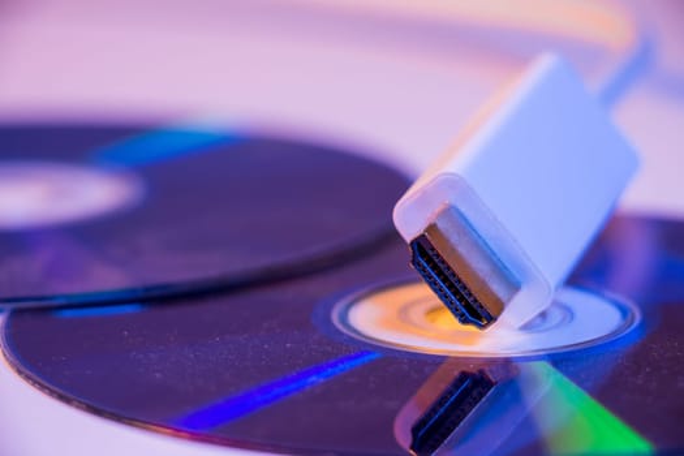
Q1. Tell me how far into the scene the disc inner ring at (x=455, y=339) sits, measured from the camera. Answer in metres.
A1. 0.232 meters

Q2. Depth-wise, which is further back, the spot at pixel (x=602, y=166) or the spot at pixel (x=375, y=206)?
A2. the spot at pixel (x=375, y=206)

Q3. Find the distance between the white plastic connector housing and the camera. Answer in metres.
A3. 0.223 meters

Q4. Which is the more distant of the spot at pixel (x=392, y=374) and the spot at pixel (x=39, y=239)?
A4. the spot at pixel (x=39, y=239)

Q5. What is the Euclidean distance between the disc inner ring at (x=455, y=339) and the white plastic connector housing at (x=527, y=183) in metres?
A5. 0.023 meters

